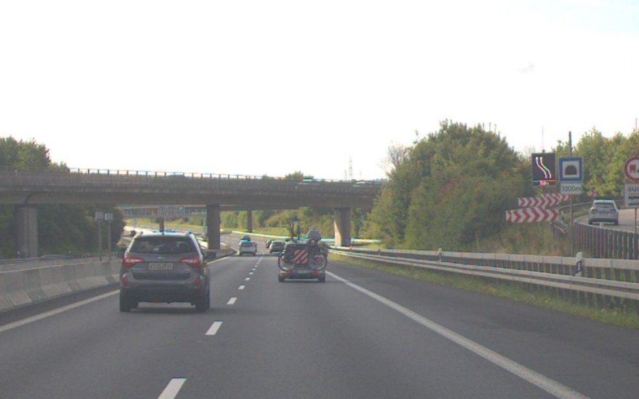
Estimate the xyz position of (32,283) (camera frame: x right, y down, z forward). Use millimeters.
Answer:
(-6420, 1876, 49942)

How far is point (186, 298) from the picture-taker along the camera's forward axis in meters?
45.9

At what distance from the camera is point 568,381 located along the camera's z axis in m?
23.8

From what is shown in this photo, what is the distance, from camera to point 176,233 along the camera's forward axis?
45.8 metres

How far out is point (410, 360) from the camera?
27.9m

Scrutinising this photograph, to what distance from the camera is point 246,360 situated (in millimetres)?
27786

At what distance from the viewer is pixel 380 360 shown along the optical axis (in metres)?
27.8

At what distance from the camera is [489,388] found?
2295 centimetres

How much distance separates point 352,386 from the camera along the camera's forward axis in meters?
23.1

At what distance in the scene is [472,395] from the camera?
21599 mm

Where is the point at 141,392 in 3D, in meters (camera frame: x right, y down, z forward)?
(-1.76, 1.90, 22.05)

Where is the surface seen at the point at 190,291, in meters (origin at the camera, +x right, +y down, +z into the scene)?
(-2.64, 1.87, 45.55)

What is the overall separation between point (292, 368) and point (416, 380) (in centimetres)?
270
